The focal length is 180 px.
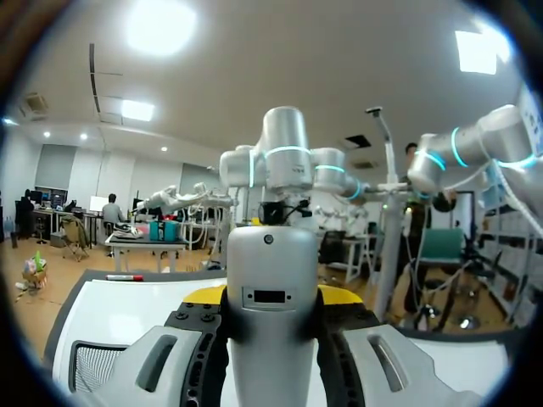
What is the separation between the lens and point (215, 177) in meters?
5.073

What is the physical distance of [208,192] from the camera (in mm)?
1463

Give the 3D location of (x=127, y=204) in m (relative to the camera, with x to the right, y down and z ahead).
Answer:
(-3.598, -0.125, 3.271)

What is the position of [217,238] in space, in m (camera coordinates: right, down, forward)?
(-0.739, 0.366, 2.181)

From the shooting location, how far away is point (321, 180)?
0.697m

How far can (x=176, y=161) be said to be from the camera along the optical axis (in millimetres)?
4214

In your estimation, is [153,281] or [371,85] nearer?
[153,281]

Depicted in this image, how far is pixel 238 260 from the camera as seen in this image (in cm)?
8.0

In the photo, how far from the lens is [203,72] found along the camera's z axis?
1.565m

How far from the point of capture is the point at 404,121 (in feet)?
6.577

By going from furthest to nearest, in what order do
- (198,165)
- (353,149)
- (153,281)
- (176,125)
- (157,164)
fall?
(198,165) → (157,164) → (353,149) → (176,125) → (153,281)

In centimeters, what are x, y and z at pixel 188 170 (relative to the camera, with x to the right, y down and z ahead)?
(-240.6, -108.0, 447.8)

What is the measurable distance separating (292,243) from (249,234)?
20mm

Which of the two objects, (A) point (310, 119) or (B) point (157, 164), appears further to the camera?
(B) point (157, 164)

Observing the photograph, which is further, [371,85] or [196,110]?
[196,110]

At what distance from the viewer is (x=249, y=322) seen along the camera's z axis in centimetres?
7.4

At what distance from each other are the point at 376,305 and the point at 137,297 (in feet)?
3.991

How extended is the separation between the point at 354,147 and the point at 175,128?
3675 millimetres

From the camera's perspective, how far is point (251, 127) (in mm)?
3039

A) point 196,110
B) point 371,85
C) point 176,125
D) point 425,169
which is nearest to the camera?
point 425,169

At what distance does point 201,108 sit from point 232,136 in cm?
109.7

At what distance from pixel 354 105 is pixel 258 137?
2.013 m

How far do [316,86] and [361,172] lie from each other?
11.330 feet
